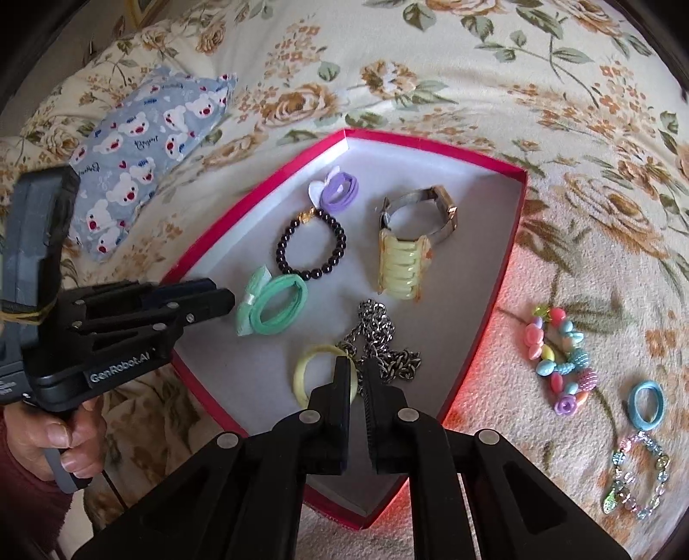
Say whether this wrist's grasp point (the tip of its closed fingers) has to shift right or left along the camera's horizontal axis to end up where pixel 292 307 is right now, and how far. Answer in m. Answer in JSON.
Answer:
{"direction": "left", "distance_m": 0.037}

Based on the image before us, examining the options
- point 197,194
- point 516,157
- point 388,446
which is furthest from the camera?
point 197,194

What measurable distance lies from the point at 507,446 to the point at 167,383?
0.783 ft

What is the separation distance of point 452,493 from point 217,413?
11.4cm

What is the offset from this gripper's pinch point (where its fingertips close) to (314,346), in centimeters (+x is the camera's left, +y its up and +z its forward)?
(2.1, 0.7, 2.2)

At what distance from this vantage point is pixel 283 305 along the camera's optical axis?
0.554 feet

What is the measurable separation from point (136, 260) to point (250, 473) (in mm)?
398

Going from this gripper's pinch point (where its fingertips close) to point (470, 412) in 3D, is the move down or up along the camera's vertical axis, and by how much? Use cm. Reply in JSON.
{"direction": "down", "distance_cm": 2.2}

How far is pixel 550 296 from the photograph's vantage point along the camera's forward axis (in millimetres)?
140

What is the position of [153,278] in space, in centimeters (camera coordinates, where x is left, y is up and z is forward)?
(24.3, 2.1, 26.4)

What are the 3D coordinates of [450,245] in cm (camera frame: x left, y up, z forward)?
(-7.2, 3.6, 17.7)

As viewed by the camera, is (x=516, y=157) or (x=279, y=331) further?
(x=516, y=157)

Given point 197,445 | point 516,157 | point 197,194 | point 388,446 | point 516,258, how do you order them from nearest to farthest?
point 388,446 < point 197,445 < point 516,258 < point 516,157 < point 197,194

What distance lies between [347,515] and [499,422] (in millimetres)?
83

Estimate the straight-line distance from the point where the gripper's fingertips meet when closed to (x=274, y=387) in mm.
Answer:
49

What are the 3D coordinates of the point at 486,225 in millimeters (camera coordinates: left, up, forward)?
(-106, 54, 180)

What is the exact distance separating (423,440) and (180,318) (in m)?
0.133

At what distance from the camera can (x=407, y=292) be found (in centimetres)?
15.3

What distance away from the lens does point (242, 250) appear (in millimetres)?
213

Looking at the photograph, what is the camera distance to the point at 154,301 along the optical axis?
5.55 inches

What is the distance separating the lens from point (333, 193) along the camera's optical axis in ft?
0.723

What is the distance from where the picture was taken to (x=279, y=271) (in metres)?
0.191

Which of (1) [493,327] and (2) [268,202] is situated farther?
(2) [268,202]

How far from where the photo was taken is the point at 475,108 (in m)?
0.304

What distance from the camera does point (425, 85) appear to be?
13.17 inches

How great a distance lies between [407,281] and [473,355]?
5.8 cm

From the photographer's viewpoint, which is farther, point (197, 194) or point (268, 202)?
point (197, 194)
